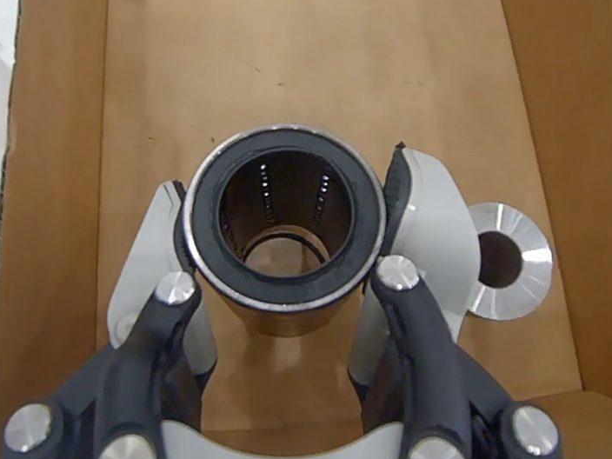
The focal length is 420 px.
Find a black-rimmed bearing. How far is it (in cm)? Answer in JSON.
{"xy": [285, 288], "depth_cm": 10.0}
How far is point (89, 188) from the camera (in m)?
0.173
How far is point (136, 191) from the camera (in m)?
0.184
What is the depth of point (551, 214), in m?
0.188
